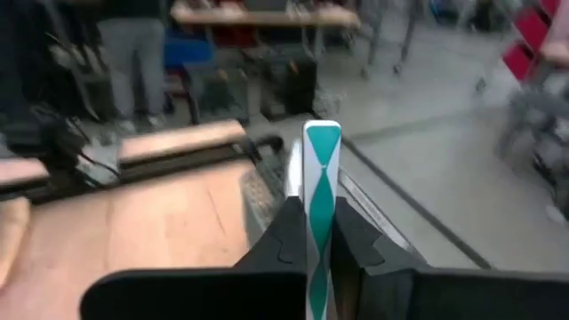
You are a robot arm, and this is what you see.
Prompt: Distance of the wooden table near [143, 223] relative to the utensil handle near [320, 190]?
Response: 0.51 m

Prompt: Let me know the depth of the utensil handle near [320, 190].
Response: 0.09 m

Prompt: What is the distance between the camera and the surface at [34, 220]?
Response: 0.51 m

Prompt: the camera and the surface at [172, 71] less than 5 m apart? True or false?
Response: true

Prompt: Judging from the image, how far is the surface at [428, 105] from the surface at [501, 284]?
Response: 3.46 m

Prompt: Which has the lower depth value, the surface at [356, 123] or the wooden table near [143, 223]?
Response: the wooden table near [143, 223]

